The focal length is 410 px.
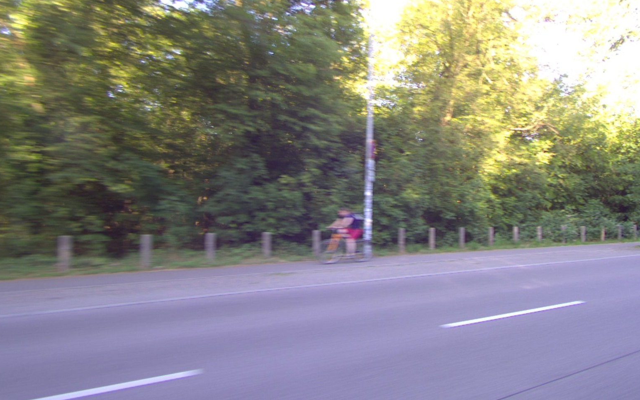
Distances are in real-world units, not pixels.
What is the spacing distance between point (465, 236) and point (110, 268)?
1360 centimetres

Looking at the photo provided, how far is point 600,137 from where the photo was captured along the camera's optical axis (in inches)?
966

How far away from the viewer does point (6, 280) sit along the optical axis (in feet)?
27.0

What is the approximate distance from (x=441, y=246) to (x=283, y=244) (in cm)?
581

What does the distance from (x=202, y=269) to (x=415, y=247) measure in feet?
25.5

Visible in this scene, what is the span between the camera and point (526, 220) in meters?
18.6

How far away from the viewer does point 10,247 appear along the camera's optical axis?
11.2 m

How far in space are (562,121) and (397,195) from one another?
432 inches

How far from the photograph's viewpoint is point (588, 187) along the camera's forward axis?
23773mm

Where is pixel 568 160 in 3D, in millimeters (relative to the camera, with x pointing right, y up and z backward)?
(15454, 2379, -24641)

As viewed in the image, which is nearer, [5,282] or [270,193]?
[5,282]

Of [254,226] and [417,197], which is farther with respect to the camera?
[417,197]

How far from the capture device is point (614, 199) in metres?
22.6

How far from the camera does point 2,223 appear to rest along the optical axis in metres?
11.0

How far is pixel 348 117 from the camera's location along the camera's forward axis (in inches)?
505

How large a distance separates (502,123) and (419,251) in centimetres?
993

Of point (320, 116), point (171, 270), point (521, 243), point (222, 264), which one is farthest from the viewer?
point (521, 243)

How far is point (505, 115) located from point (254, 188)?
15357mm

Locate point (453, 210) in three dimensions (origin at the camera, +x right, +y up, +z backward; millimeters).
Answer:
(5369, -398, -16126)

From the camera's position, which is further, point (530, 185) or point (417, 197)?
point (530, 185)

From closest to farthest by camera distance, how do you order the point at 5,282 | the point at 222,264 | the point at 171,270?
the point at 5,282 → the point at 171,270 → the point at 222,264

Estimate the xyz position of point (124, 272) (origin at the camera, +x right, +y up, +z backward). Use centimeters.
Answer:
(-437, -156, -938)

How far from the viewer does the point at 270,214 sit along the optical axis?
13202mm
